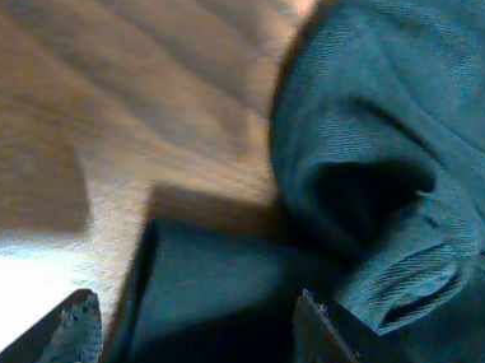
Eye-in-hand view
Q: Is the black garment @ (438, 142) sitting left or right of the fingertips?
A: right
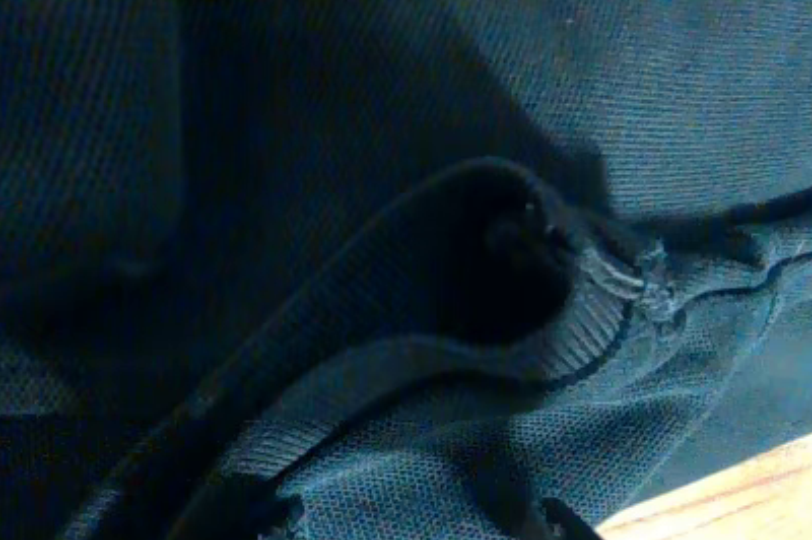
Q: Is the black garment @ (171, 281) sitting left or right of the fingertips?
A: left
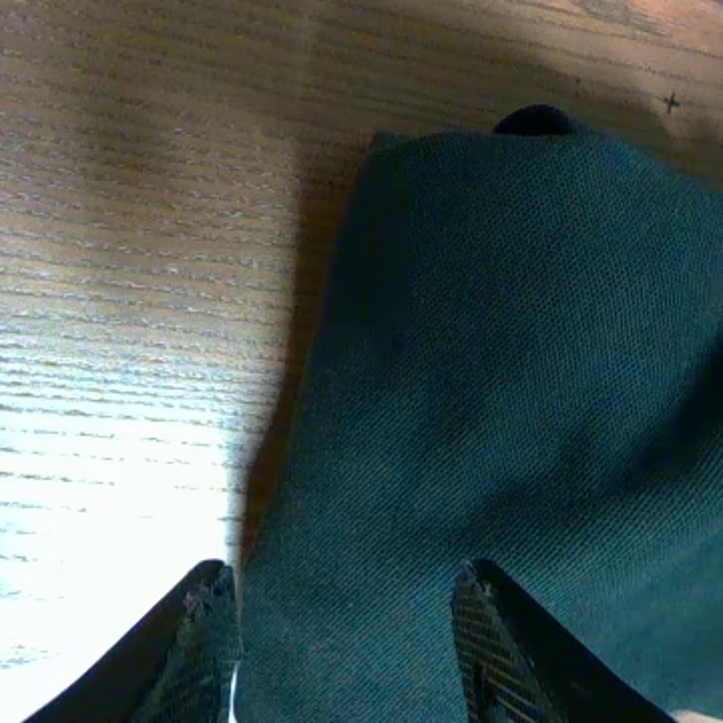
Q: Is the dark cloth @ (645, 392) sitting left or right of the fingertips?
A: right
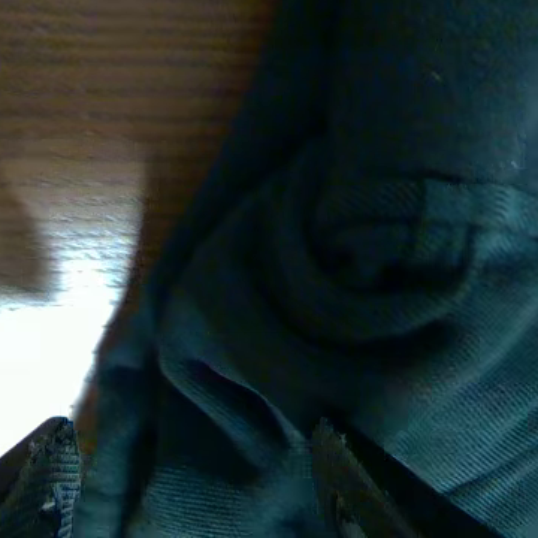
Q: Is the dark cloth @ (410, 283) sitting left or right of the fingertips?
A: right
